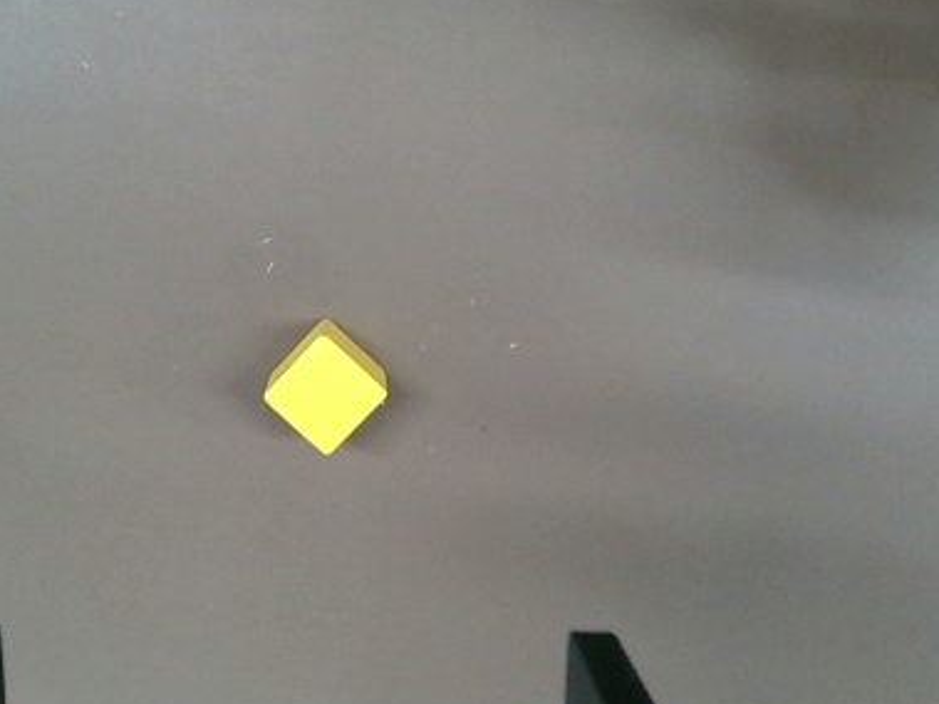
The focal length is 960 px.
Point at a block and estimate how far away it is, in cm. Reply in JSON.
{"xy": [328, 387], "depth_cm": 51.6}
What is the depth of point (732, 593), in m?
0.586
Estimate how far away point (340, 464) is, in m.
0.578
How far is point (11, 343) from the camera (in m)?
0.569
